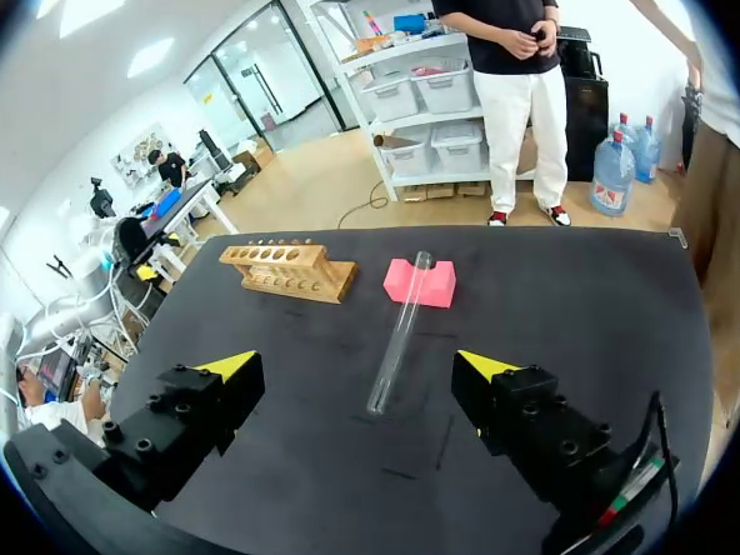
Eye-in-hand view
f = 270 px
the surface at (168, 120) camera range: 300.3 cm
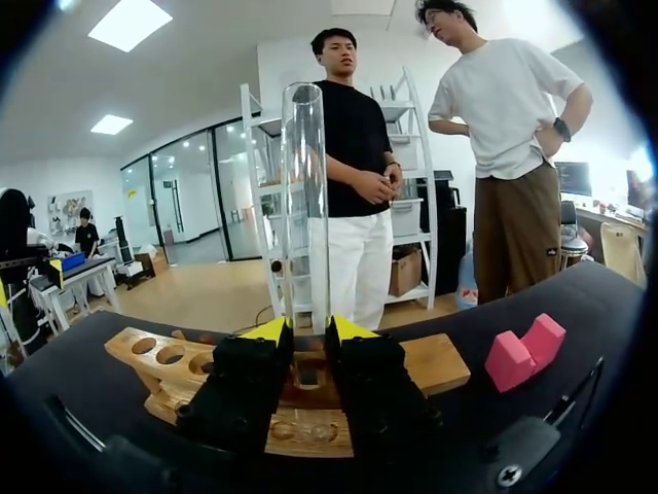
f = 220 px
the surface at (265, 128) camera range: 139.3 cm
